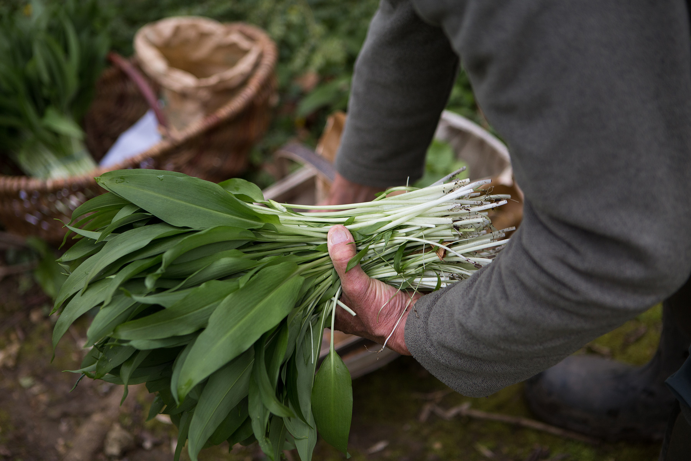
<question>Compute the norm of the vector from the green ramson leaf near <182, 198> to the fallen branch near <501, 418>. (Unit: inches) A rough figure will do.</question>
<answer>Approximately 22 inches.</answer>
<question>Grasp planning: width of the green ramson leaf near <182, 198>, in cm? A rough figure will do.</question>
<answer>Just about 5 centimetres.</answer>
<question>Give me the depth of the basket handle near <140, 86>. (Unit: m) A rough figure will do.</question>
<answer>1.11 metres.</answer>
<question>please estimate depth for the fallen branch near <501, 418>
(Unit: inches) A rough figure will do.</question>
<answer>Approximately 32 inches.</answer>
